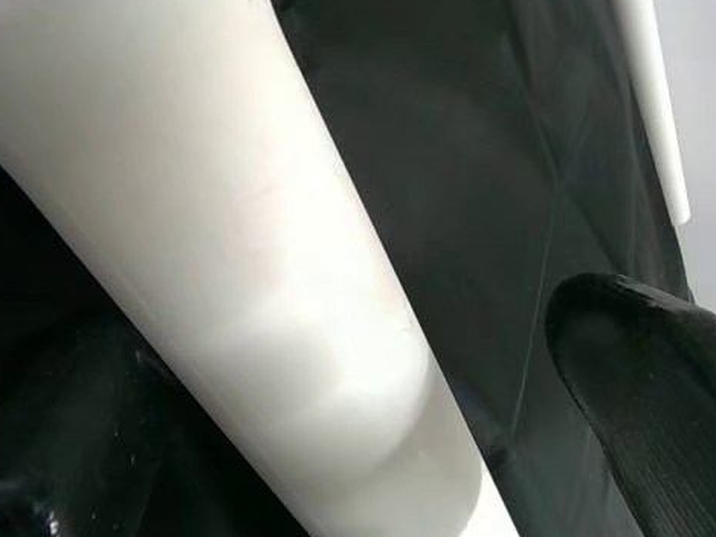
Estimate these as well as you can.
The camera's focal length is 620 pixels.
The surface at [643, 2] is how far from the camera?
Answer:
452 mm or so.
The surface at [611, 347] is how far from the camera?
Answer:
83 mm or so.
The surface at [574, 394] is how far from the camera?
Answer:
94 mm or so.
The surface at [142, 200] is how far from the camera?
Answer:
71 mm or so.
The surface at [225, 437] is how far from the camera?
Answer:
98 mm or so.
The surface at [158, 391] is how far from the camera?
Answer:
80 mm or so.
